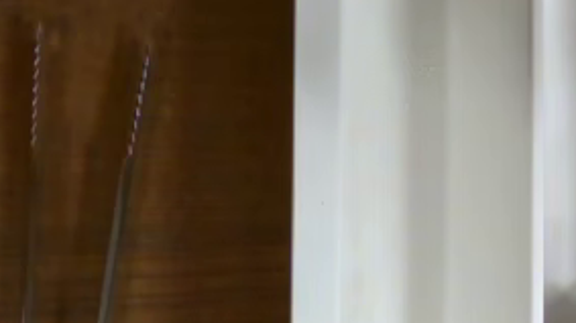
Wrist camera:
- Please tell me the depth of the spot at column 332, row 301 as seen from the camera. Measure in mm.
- 221mm
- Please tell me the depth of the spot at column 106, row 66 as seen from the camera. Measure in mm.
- 263mm
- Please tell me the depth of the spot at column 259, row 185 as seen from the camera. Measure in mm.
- 271mm
